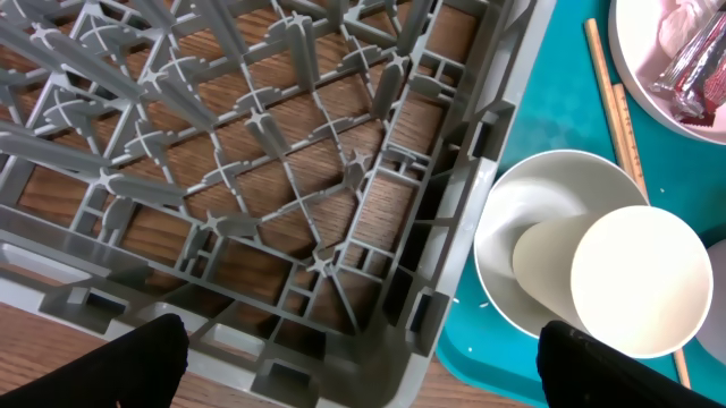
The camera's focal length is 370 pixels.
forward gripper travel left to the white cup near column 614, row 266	0.081 metres
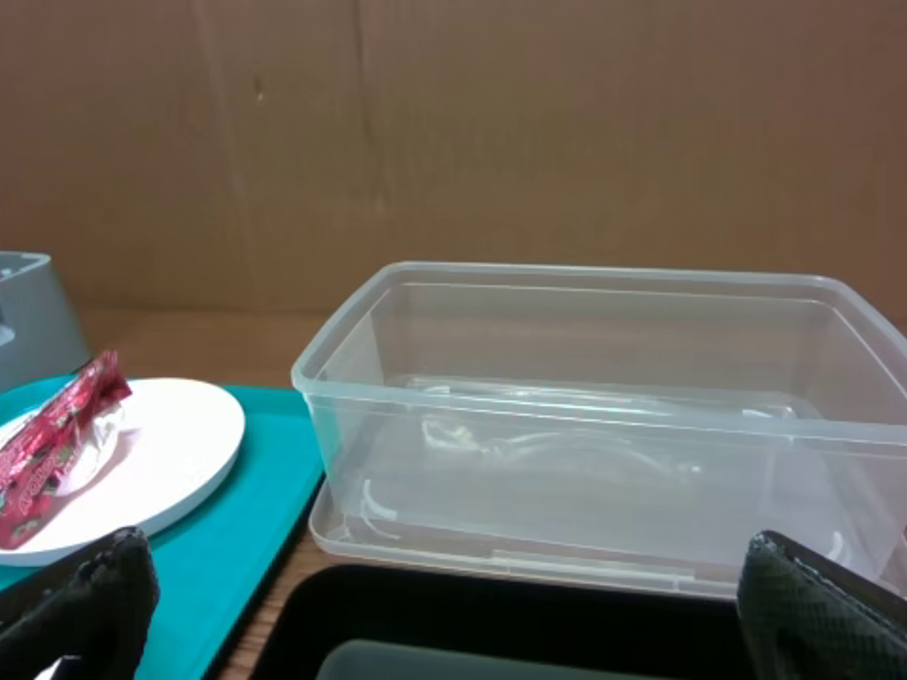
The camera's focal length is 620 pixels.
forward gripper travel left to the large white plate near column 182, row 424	0.317 metres
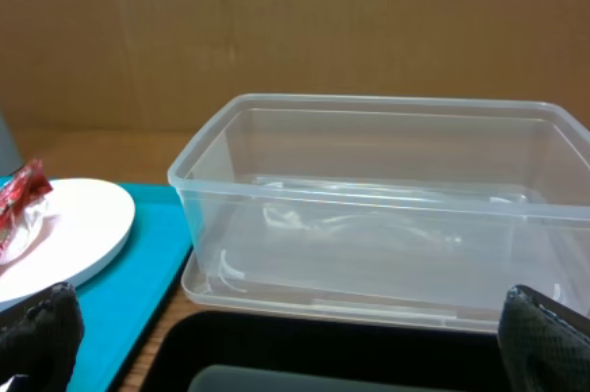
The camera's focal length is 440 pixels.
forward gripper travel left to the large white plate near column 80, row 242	0.262 metres
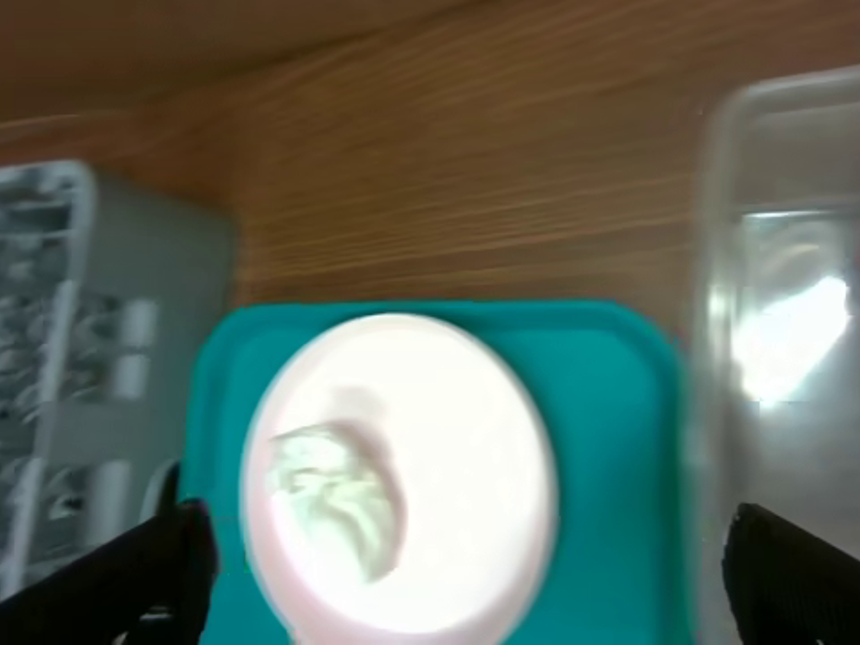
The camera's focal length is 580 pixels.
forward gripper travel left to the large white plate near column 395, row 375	0.214 metres
